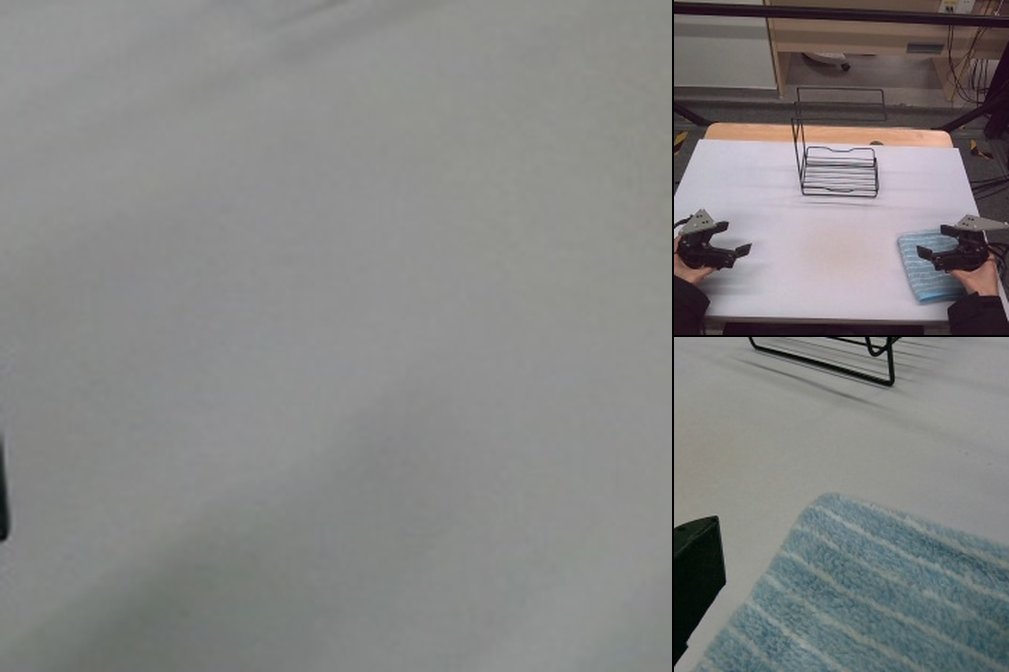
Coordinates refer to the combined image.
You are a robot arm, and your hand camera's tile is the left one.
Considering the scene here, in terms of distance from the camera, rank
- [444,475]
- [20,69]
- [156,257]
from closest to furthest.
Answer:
[444,475] → [156,257] → [20,69]

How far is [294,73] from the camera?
22.5cm

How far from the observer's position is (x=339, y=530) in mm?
147

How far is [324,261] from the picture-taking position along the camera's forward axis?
0.18 metres

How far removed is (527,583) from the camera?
0.15 metres

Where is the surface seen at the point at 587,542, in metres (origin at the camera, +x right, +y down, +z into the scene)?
(0.046, 0.038, 0.154)

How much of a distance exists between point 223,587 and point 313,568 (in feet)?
0.05

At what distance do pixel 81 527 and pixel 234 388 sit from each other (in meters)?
0.04

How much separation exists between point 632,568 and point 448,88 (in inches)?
5.49

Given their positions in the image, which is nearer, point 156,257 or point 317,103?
point 156,257

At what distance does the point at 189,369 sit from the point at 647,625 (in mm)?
96

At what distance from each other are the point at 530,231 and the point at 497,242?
10 millimetres

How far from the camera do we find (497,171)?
0.21 meters

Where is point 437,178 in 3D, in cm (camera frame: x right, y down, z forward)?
(2.5, -4.0, 20.8)

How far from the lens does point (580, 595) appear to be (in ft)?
0.48

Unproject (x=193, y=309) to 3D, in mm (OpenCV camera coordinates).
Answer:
(-30, -6, 171)

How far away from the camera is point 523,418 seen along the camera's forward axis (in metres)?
0.17

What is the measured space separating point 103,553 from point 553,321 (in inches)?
4.28

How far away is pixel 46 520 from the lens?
138 millimetres

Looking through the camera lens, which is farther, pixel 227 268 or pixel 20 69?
pixel 20 69

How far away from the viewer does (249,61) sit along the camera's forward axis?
225 mm

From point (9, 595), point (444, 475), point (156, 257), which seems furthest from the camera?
point (156, 257)

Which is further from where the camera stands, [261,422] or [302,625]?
[261,422]
